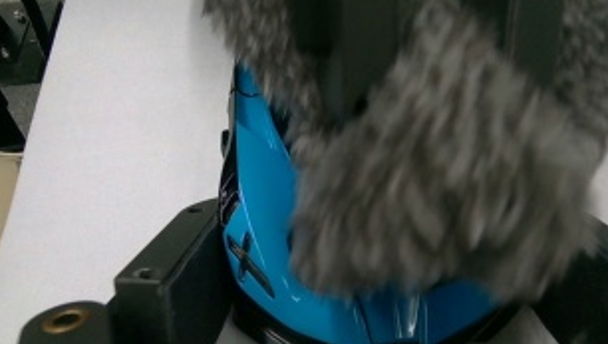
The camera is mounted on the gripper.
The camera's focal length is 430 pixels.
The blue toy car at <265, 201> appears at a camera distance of 8.2cm.
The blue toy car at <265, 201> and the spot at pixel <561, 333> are 6.0cm apart.
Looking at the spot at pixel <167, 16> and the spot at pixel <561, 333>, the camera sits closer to the spot at pixel <561, 333>.
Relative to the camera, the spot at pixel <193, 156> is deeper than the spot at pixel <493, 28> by 6.7cm.
